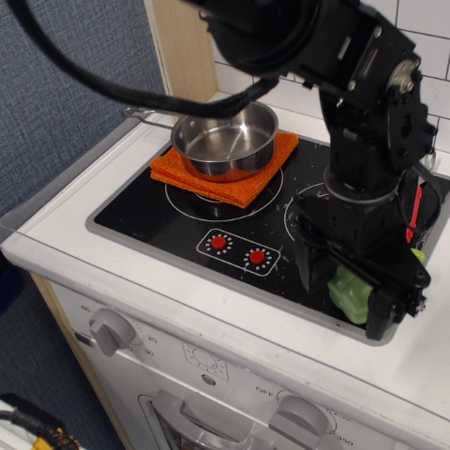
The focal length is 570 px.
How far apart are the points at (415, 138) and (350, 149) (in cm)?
3.3
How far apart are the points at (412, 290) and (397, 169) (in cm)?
7.5
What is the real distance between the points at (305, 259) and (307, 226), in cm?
2.2
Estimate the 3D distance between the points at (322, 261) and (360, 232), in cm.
7.3
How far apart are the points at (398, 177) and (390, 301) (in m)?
0.075
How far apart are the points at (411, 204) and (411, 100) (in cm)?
9.0
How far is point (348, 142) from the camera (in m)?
0.281
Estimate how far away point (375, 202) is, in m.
0.293
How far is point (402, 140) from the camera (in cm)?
27.0
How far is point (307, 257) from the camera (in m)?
0.364
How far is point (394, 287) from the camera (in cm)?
32.5
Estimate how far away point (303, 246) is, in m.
0.361
